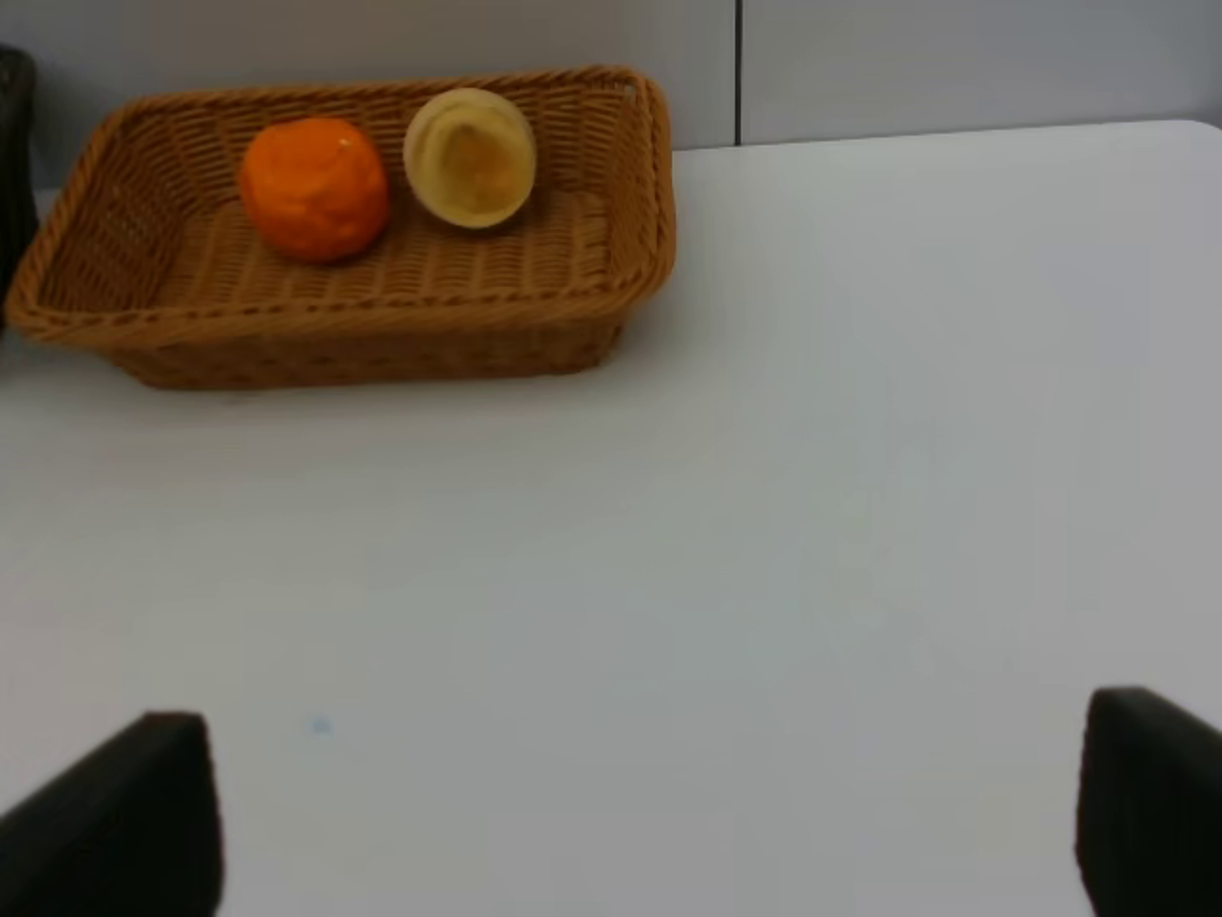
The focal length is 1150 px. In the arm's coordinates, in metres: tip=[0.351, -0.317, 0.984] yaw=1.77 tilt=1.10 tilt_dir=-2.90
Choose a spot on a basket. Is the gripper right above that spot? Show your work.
Basket: at (344, 337)
Going straight down, the gripper lands: below the image
Error right in the image ≈ -0.136 m
Error up in the image ≈ 0.309 m
Image right, in the arm's axes = (cos(yaw), sin(yaw)) = (cos(1.77), sin(1.77)) = (-0.198, 0.980)
Image up, in the arm's axes = (-sin(yaw), cos(yaw)) = (-0.980, -0.198)
Move = error right × image right + error up × image up = -0.136 × (-0.198, 0.980) + 0.309 × (-0.980, -0.198) = (-0.276, -0.194) m
New position = tip + move = (0.351, -0.317) + (-0.276, -0.194) = (0.075, -0.511) m
Length of the move = √((-0.276)² + (-0.194)²) = 0.337 m
Lined up (within 0.02 m)? 0.337 ≥ 0.02, so no
